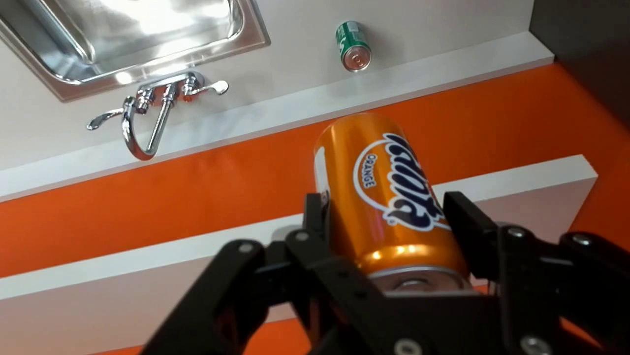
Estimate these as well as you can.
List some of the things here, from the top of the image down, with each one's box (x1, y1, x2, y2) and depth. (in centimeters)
stainless steel sink: [0, 0, 269, 101]; 77.5 cm
green soda can: [336, 21, 371, 72]; 64.8 cm
chrome faucet: [87, 71, 228, 160]; 74.2 cm

